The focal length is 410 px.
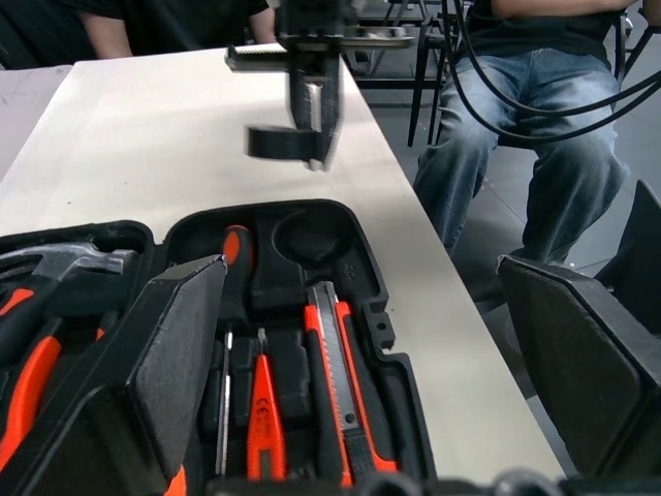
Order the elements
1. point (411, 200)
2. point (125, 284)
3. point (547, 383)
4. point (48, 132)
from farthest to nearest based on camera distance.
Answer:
1. point (48, 132)
2. point (411, 200)
3. point (125, 284)
4. point (547, 383)

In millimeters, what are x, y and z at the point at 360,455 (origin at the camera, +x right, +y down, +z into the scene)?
(15, 95, 188)

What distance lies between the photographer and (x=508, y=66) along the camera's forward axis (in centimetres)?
91.5

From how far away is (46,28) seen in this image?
0.85 m

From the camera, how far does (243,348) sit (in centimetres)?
23.1

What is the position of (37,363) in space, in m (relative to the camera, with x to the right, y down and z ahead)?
(-0.158, 0.062, 0.221)

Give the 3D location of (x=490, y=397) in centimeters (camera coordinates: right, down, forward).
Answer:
(8.9, 8.3, 22.6)

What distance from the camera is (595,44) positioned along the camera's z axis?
2.935 ft

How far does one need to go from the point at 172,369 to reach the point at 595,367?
0.232 ft

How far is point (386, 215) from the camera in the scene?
0.34 metres

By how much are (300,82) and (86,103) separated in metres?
0.36

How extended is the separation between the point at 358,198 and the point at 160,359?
0.30 meters

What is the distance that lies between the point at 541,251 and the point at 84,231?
37.87 inches

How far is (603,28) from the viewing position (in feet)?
2.90

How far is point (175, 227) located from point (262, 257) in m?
0.07

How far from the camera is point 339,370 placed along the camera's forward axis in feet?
0.72

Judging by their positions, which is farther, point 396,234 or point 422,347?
point 396,234

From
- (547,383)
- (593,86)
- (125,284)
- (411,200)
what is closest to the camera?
(547,383)

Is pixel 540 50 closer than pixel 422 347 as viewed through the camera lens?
No

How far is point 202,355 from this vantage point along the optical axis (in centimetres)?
8.5

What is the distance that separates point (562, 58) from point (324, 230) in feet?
2.91

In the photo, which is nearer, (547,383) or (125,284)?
(547,383)

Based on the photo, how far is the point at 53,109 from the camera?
1.587 feet
